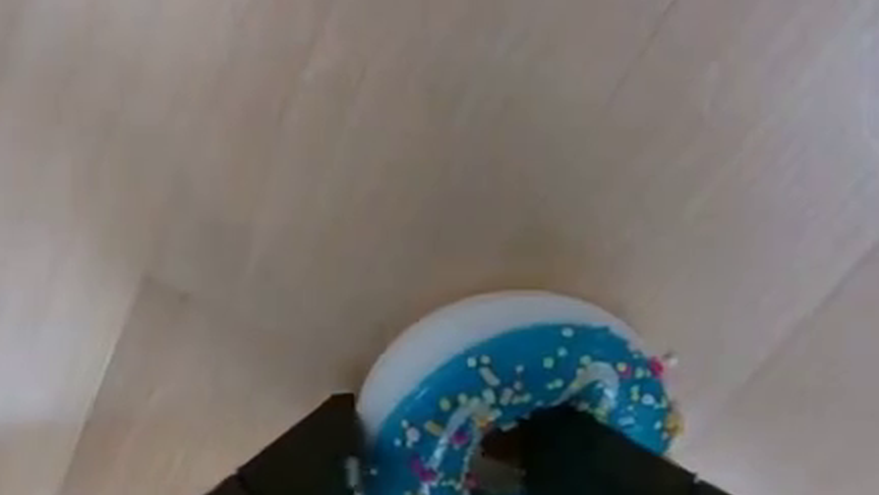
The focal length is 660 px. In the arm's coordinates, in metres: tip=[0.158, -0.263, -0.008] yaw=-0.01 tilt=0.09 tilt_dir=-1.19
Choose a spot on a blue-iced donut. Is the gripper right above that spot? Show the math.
Blue-iced donut: pixel (519, 463)
Going straight down, the gripper lands at: (420, 419)
Offset right in the picture ≈ 0.013 m
Offset up in the picture ≈ 0.001 m
Picture right, in the arm's axes = (cos(yaw), sin(yaw)) = (cos(-0.01), sin(-0.01)) = (1.000, -0.010)
Picture up, in the arm's axes = (-sin(yaw), cos(yaw)) = (0.010, 1.000)
Move = offset right × picture right + offset up × picture up = 0.013 × (1.000, -0.010) + 0.001 × (0.010, 1.000) = (0.013, 0.001) m
New position = tip + move = (0.158, -0.263) + (0.013, 0.001) = (0.171, -0.262) m
Distance to move = √(0.013² + 0.001²) = 0.013 m
Lined up (within 0.02 m)? 0.013 < 0.02, so yes
